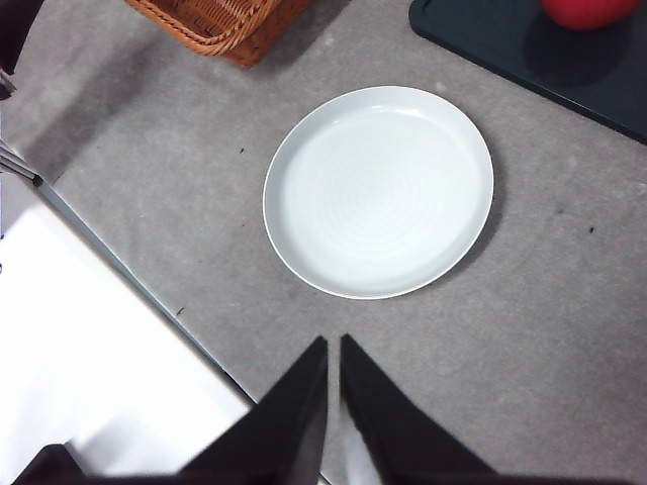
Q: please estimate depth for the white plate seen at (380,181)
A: Approximately 37.7 cm
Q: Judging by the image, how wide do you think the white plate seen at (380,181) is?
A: Approximately 18.3 cm
